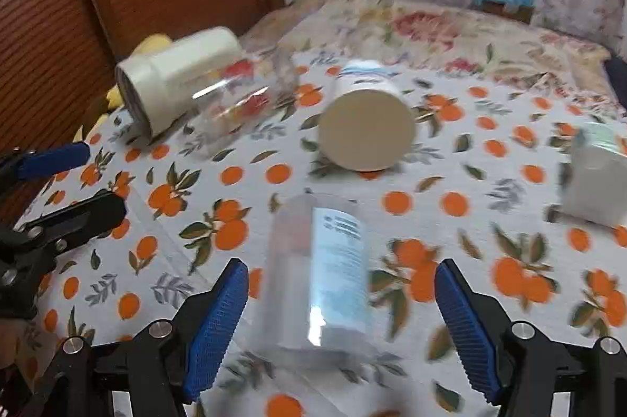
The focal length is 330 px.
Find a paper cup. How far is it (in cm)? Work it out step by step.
Pixel: (368, 126)
Endpoints: (330, 103), (414, 136)
Size in pixels = sqrt((414 - 330)**2 + (136 - 103)**2) = 90 px
Physical size ~ 6.5 cm
Distance from the camera = focal length * physical size / size in pixels = 330 * 6.5 / 90 = 23.8 cm
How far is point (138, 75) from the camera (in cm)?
25.4
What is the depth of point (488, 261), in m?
0.190
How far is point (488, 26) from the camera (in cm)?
107.5
